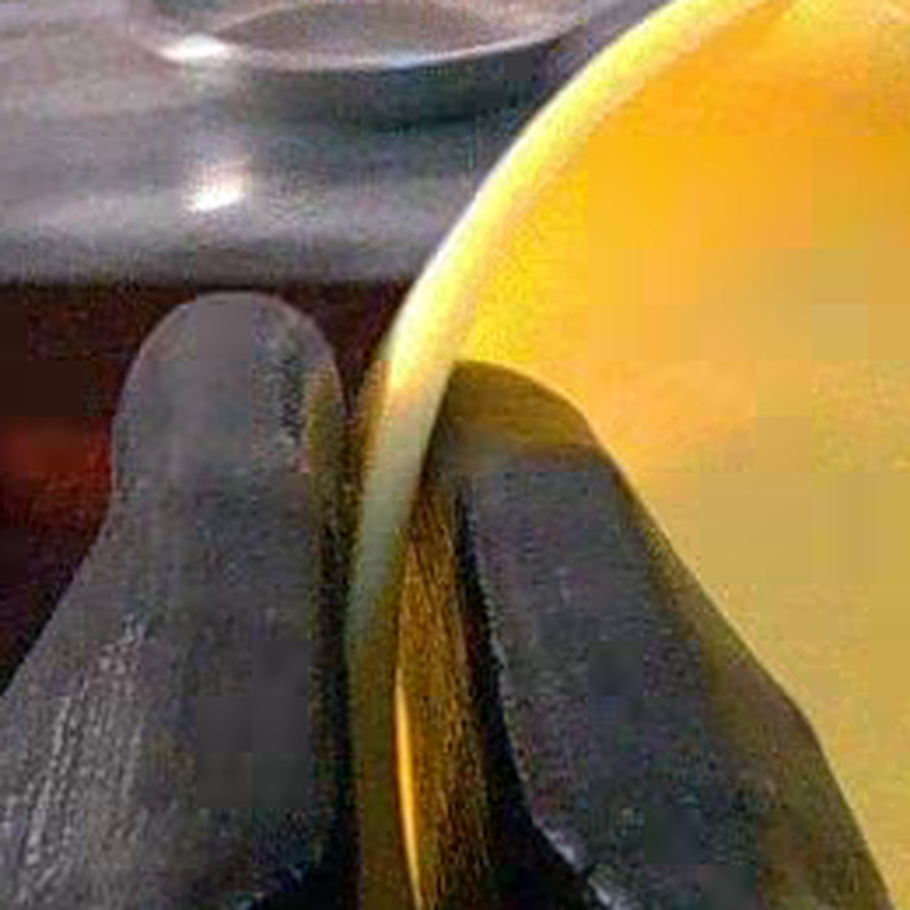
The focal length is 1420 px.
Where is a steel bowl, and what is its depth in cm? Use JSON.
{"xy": [372, 15], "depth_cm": 48.0}
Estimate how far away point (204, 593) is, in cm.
6.6
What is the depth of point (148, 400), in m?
0.082
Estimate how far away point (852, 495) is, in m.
0.139
